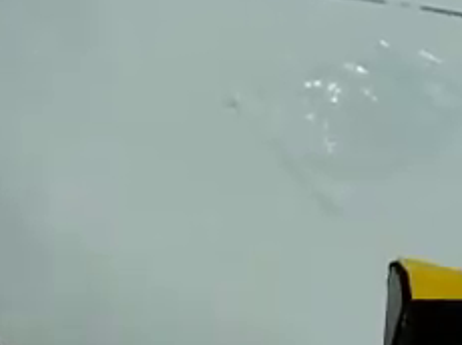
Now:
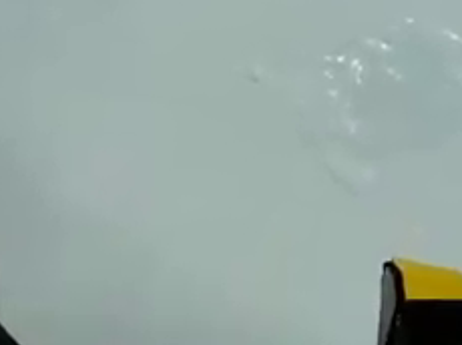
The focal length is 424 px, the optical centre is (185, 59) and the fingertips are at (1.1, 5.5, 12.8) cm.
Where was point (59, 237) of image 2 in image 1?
[50, 258]
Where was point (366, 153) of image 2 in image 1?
[345, 172]
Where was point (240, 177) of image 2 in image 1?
[224, 199]
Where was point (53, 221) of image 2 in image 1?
[44, 243]
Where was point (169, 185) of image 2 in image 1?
[155, 208]
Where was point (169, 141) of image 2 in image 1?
[154, 167]
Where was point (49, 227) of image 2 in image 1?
[40, 249]
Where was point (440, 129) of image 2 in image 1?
[418, 145]
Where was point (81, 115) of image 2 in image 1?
[68, 145]
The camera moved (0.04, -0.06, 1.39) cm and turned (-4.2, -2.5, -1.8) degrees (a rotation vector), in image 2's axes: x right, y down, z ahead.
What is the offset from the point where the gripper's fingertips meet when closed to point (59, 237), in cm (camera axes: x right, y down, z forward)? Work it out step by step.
Same point in image 1: (50, 258)
Lens distortion: too large to triangulate
Depth by eye ≈ 25.9 cm
Right of the camera ≈ -8.5 cm
Down from the camera ≈ 12.0 cm
Offset = (right, down, depth) − fingertips = (-8.5, 12.0, 25.9) − (1.1, 5.5, 12.8) = (-9.6, 6.5, 13.1) cm
Is that point where the fingertips would close? no
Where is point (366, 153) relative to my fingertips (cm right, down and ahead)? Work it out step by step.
Same point in image 1: (345, 172)
Lens distortion: too large to triangulate
Depth by eye ≈ 28.3 cm
Right of the camera ≈ 13.1 cm
Down from the camera ≈ 6.8 cm
Offset = (right, down, depth) − fingertips = (13.1, 6.8, 28.3) − (1.1, 5.5, 12.8) = (12.0, 1.3, 15.5) cm
Is that point where the fingertips would close? no
